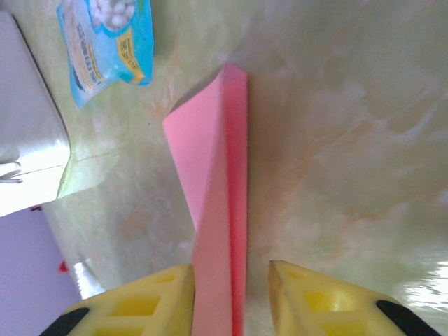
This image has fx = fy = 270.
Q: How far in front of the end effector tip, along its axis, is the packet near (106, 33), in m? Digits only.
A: 0.114
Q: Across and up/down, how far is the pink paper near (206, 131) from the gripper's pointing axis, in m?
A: 0.013 left / 0.027 up
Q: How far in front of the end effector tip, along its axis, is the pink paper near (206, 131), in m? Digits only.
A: 0.079
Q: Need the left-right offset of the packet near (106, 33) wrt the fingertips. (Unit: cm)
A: 7.4 left
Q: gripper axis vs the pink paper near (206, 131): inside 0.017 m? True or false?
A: false
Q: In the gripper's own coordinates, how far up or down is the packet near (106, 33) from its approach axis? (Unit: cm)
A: 7.8 up
